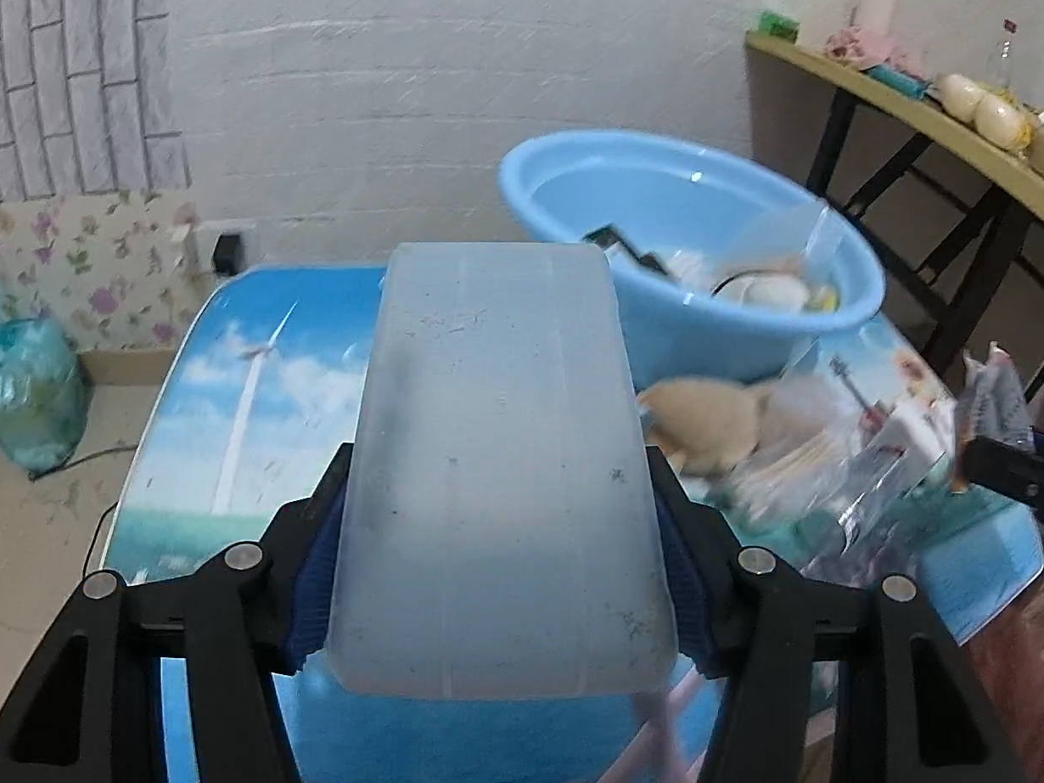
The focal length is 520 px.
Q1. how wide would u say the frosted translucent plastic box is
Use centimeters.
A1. 6.0

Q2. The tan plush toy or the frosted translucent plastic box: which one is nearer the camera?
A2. frosted translucent plastic box

